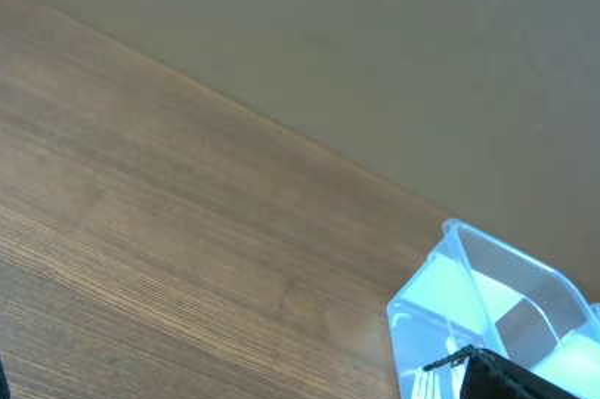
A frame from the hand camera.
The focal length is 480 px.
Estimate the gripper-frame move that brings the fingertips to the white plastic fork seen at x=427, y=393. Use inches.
5 inches right, 8 inches down and 7 inches forward

